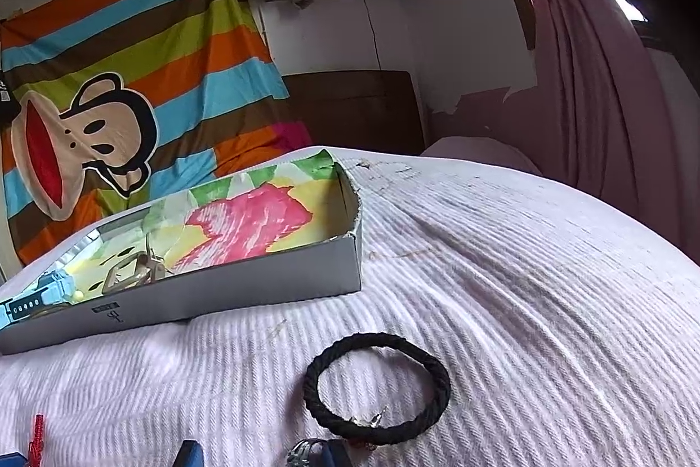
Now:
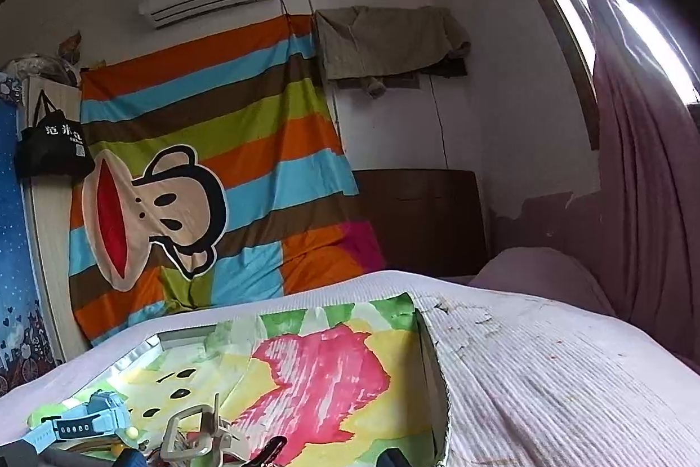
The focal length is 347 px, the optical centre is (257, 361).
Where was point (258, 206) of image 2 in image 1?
[188, 118]
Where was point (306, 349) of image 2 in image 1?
[234, 208]
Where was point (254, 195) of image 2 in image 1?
[183, 108]
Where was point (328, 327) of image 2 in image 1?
[253, 188]
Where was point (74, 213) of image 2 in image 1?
[5, 157]
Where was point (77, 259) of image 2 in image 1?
[14, 200]
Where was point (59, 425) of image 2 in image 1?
[12, 306]
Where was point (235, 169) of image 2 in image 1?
[162, 87]
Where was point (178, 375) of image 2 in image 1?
[118, 255]
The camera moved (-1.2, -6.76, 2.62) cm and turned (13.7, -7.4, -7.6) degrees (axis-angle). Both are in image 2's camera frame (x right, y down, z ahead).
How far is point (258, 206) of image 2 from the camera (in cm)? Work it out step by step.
Match in image 1: (188, 118)
Lens distortion: too large to triangulate
Depth ≈ 137.5 cm
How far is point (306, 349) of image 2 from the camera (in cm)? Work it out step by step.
Match in image 1: (234, 208)
Lens distortion: too large to triangulate
Depth ≈ 36.6 cm
